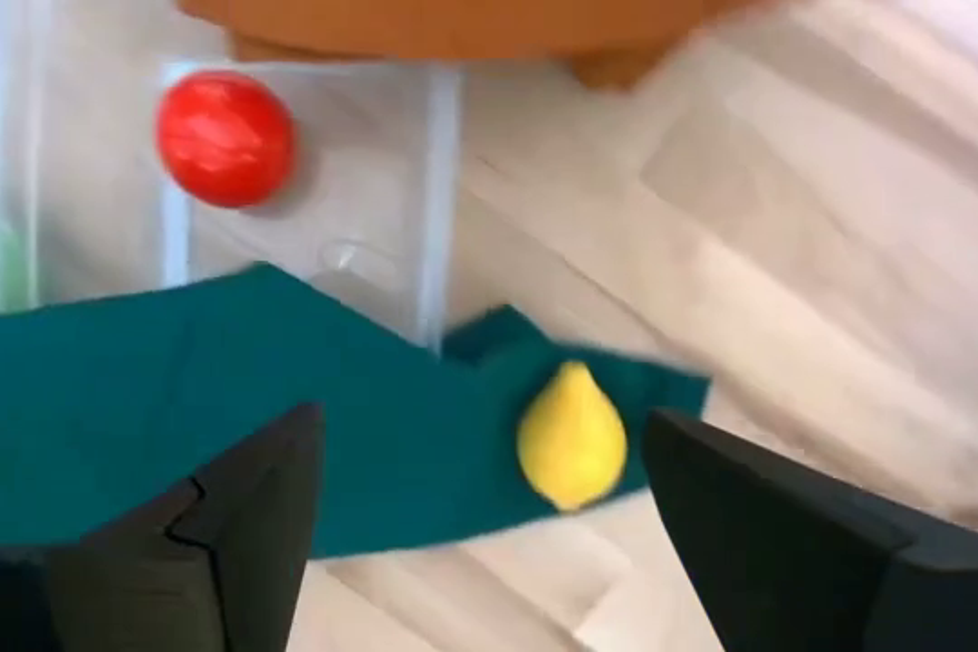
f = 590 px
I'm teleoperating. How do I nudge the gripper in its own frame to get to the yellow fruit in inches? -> 1.8in right, 2.7in down and 4.3in forward.
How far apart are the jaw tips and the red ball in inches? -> Around 6.8in.
